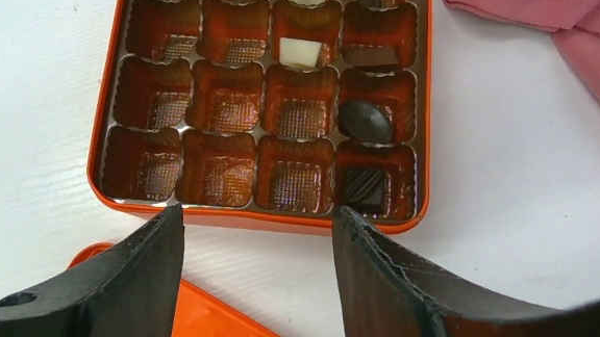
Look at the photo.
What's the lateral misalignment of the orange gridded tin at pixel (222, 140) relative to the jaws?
left: 0.022 meters

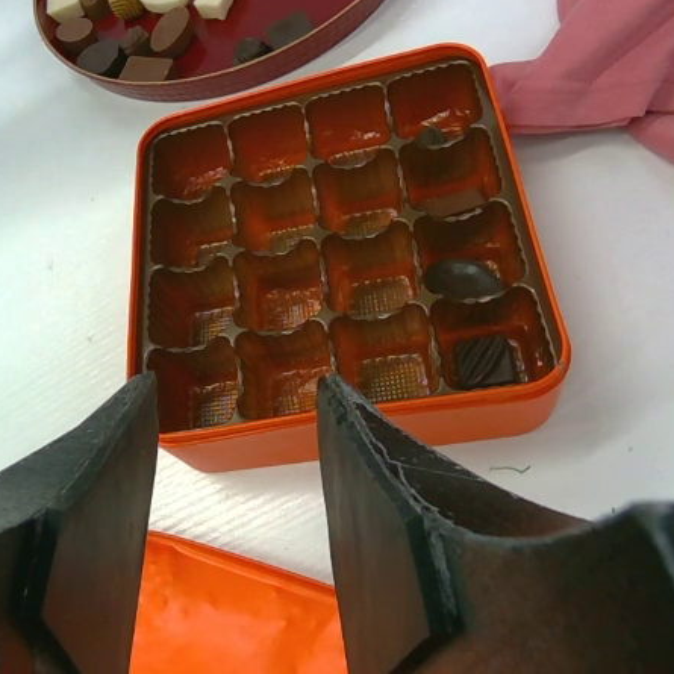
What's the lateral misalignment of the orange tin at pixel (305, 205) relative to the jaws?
right: 0.035 meters

